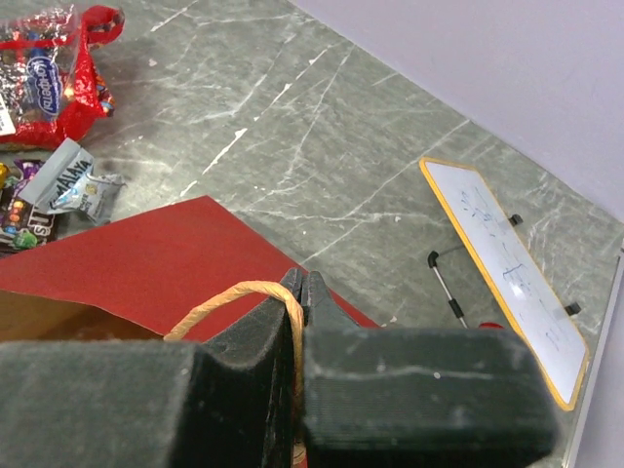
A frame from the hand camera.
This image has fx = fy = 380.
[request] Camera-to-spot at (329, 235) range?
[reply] ~53.0 cm
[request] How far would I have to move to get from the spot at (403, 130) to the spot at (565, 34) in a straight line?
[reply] ~24.5 cm
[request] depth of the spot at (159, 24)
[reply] ~60.7 cm
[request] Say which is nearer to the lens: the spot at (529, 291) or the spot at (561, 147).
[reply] the spot at (529, 291)
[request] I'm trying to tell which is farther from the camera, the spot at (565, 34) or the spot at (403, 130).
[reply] the spot at (403, 130)
